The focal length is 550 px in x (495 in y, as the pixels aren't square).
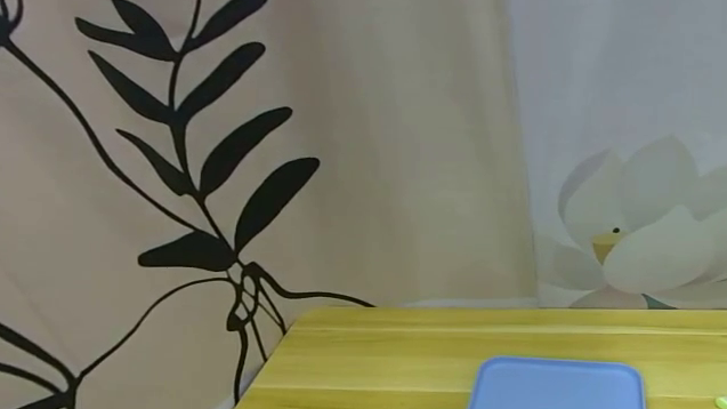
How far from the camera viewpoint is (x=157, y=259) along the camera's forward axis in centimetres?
65.8

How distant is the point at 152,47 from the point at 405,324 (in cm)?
52.0

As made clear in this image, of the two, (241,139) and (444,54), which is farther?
(241,139)

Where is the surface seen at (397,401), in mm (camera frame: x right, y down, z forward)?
(44, 285, 714)

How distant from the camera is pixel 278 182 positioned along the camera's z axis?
811 millimetres

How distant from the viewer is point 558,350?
73.2 centimetres

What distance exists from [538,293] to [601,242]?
14.1 cm

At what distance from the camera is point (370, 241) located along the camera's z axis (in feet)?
2.80

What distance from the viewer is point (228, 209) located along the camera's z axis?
79.9cm

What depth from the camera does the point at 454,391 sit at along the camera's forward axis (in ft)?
2.32

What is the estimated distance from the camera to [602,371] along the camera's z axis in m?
0.67

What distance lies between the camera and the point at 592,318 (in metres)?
0.78

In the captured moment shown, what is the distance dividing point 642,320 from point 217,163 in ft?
2.14

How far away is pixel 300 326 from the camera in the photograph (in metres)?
0.90

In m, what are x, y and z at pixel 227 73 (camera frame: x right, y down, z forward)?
(-0.158, -0.176, 0.739)

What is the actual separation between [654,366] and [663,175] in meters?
0.29

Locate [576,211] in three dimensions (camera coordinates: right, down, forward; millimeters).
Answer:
(296, 9, 725)

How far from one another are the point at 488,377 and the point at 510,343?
8.8 centimetres

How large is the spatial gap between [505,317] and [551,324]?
2.92 inches
